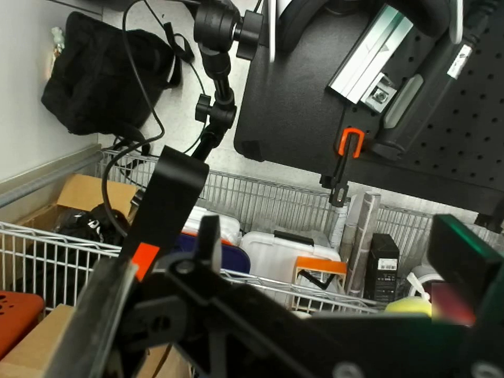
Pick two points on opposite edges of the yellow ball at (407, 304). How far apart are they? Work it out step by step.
Physical span ~ 6.5 cm
Edges: (389, 303), (431, 307)
Span in pixels = sqrt((431 - 389)**2 + (307 - 303)**2) = 42 px
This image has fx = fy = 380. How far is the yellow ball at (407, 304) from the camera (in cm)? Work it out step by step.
Distance from the camera = focal length * physical span / span in pixels = 380 * 6.5 / 42 = 58.8 cm
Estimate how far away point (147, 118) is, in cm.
135.0
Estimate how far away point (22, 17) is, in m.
0.889
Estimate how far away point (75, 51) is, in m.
0.926
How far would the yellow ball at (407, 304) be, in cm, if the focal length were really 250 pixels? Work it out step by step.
Distance from the camera = focal length * physical span / span in pixels = 250 * 6.5 / 42 = 38.7 cm
